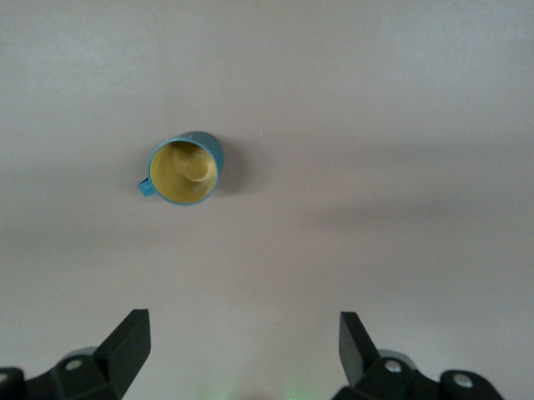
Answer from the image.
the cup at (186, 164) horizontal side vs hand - Left
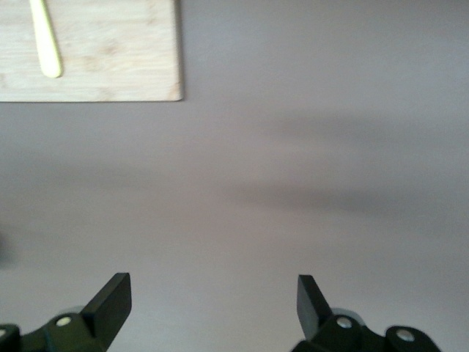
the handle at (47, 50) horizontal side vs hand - Left
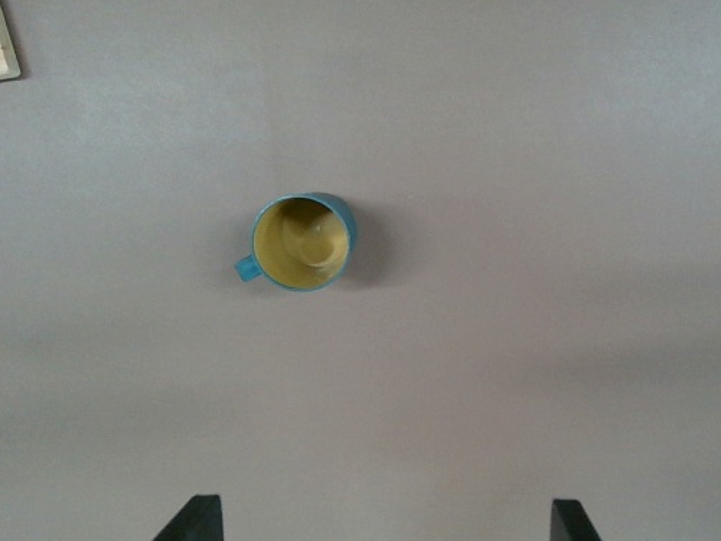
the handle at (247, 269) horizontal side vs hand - Left
